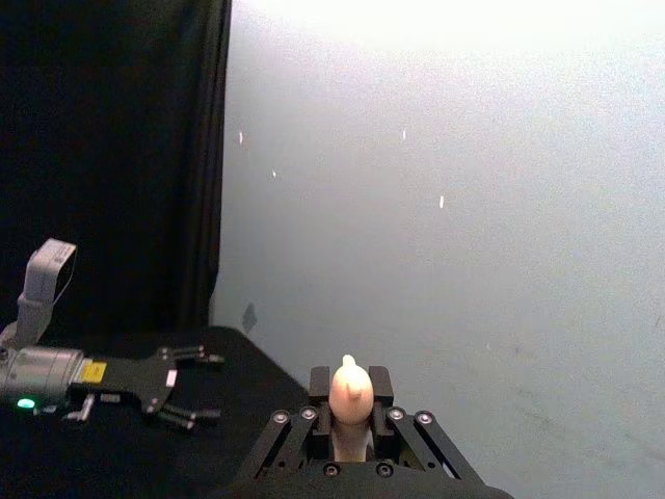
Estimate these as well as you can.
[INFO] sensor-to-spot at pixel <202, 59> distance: 995 mm
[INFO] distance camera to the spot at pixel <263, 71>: 874 mm
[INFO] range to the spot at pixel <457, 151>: 481 mm
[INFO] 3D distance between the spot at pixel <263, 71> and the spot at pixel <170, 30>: 265 mm
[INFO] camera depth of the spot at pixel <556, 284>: 392 mm
